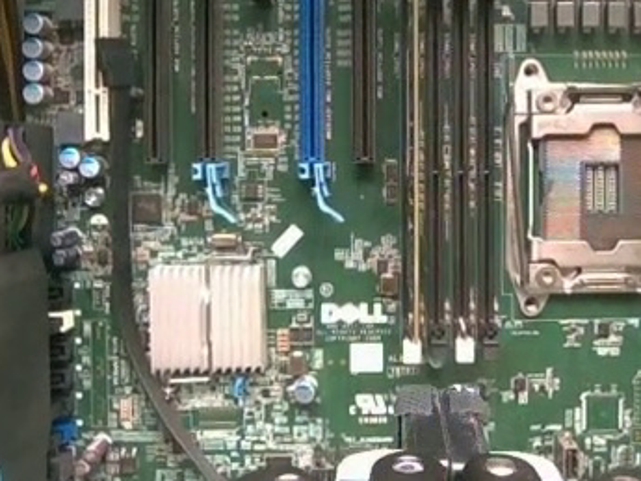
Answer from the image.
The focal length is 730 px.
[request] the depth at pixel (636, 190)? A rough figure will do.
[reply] about 28 cm
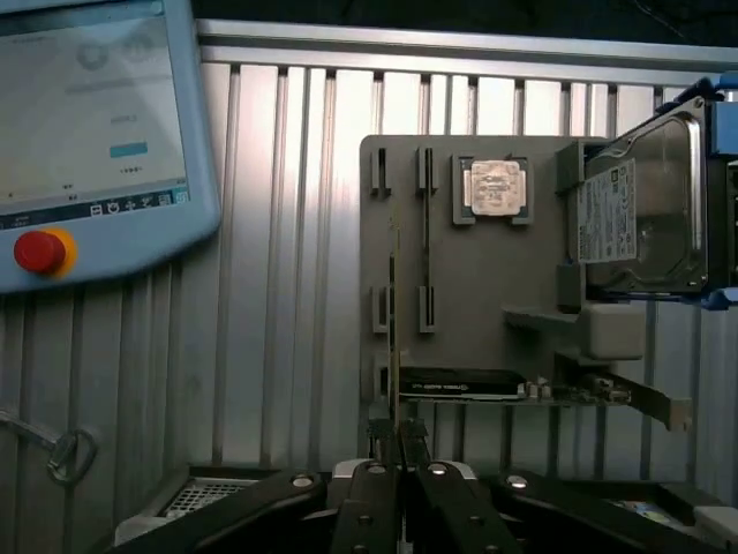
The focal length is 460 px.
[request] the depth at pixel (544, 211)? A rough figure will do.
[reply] about 37 cm
